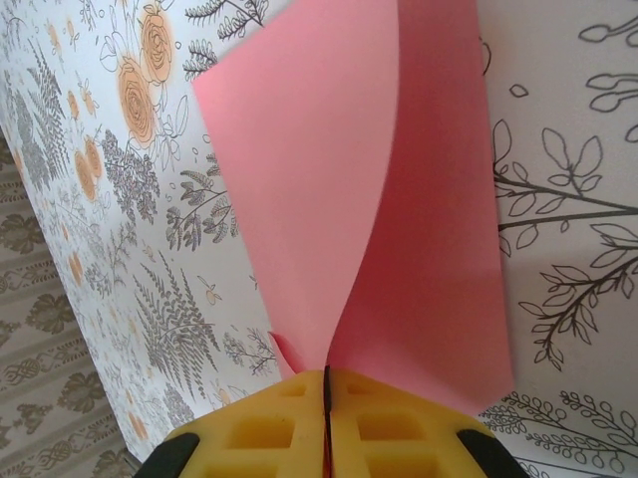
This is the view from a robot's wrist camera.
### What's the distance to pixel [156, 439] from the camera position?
16.1 in

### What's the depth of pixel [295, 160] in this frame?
4.6 in

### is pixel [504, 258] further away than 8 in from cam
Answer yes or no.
No

